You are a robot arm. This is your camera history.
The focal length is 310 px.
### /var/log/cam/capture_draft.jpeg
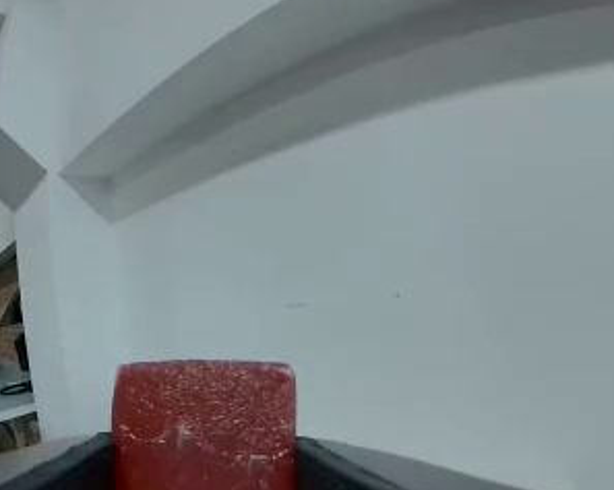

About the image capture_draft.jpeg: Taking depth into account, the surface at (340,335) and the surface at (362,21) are 496 millimetres apart.
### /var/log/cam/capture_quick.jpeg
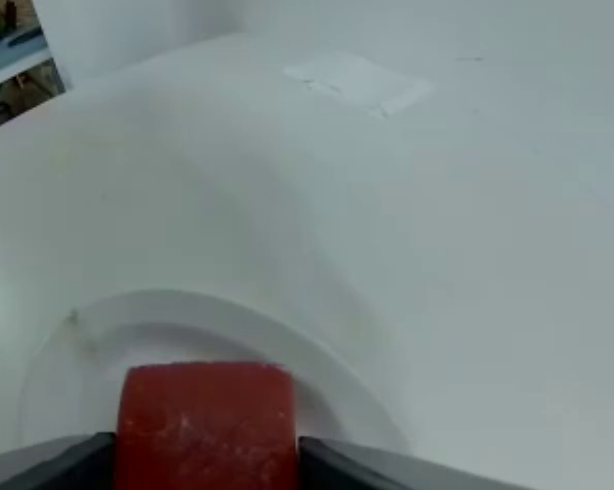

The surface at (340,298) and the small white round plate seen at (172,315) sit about 83 millimetres from each other.
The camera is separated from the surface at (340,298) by 159 millimetres.
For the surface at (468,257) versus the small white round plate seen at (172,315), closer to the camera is the small white round plate seen at (172,315).
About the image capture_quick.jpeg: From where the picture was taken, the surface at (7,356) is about 111 millimetres away.
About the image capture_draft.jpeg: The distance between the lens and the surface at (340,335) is 502 millimetres.
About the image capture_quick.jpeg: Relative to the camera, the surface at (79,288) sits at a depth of 144 millimetres.
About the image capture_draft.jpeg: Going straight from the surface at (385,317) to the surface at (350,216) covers 162 millimetres.
